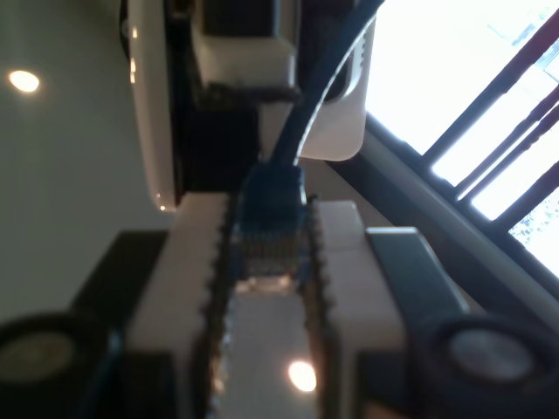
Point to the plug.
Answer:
(266, 243)

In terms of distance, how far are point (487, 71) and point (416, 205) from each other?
34.78 inches

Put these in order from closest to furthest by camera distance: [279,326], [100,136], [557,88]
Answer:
1. [279,326]
2. [100,136]
3. [557,88]

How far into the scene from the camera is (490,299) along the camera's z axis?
10.270 feet

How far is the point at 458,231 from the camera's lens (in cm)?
309.3

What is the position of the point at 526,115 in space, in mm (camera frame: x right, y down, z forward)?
(1416, -553, 3053)

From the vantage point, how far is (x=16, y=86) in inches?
87.49

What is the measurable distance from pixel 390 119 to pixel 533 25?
0.921 meters

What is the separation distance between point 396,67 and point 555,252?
144.5 cm

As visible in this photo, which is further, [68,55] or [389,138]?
[389,138]

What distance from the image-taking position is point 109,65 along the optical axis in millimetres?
2566

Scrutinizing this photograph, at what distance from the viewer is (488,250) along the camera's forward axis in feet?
10.140

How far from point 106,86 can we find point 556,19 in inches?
94.74

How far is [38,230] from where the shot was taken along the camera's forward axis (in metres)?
2.124

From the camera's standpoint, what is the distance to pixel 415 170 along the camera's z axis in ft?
10.664

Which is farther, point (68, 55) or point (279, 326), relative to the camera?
point (68, 55)

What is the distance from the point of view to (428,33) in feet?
10.398

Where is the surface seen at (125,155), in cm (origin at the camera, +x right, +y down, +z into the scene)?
(-70.3, -26.4, 246.8)
